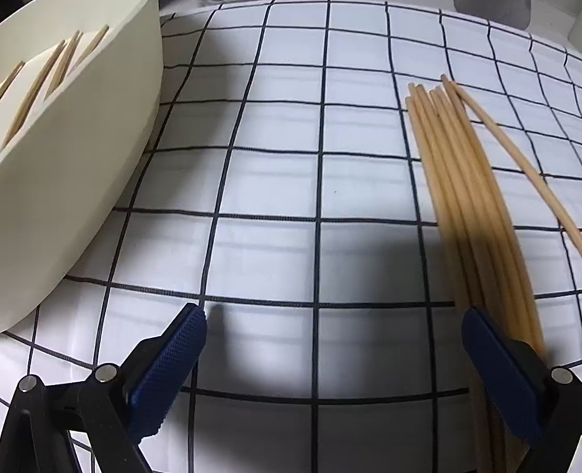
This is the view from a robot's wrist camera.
Operator: How far into the scene is the spot at pixel column 233, row 472, counting from the camera? Measure in inches. Digits only.
Robot: 4
Operator: Give me the range from the camera to the spot at pixel column 143, row 27. Measure in inches. Digits only.
Robot: 4
Operator: Tell me the distance between the spot at pixel column 143, row 27 and the spot at pixel column 306, row 231. Measure in inches. Digits only.
Robot: 5
Operator: What's the distance to the spot at pixel column 537, row 47 from the camera position? Measure in inches. Digits only.
Robot: 7
Operator: Quick check: how far is the spot at pixel column 298, row 387 from the spot at pixel column 233, row 472? Measure in inches. Digits only.
Robot: 2
Operator: Nearer to camera: the spot at pixel column 115, row 108, or the spot at pixel column 395, row 162?
Robot: spot at pixel column 115, row 108
Operator: At what distance from the camera does the spot at pixel column 306, row 231 appear? Measure in inches. Digits only.
Robot: 6
Operator: How much distance separates the camera from the spot at pixel column 298, row 387? Measure in inches. Digits only.
Robot: 4
